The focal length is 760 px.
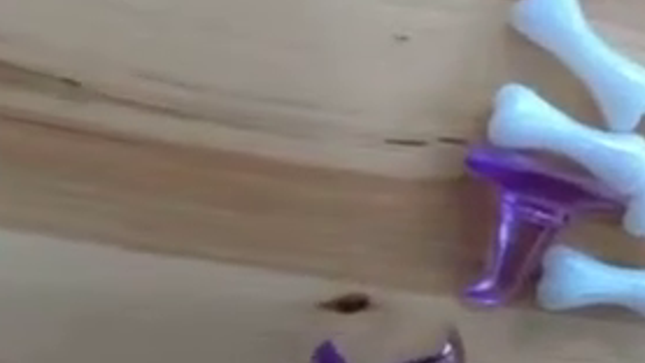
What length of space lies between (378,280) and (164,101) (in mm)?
40

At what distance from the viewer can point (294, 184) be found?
0.356ft

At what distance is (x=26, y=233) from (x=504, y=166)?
0.068m

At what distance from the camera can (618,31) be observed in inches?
4.54

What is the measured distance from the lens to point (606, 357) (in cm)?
11.6

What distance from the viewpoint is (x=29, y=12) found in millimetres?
103

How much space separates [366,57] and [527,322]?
1.84 inches

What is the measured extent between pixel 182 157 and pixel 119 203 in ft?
0.036

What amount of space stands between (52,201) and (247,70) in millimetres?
32

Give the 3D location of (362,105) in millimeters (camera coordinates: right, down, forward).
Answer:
(6, -11, 110)

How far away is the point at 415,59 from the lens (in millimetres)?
111

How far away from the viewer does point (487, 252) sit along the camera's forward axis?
0.113 metres

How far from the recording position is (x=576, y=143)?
11.2 cm

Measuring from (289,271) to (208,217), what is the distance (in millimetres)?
14

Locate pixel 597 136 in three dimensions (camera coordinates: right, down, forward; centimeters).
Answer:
(4.1, -0.6, 11.3)

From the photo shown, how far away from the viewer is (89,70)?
0.104 metres

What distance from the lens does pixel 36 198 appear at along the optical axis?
10.3 cm

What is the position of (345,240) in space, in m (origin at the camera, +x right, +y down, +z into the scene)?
(0.003, 0.009, 0.110)
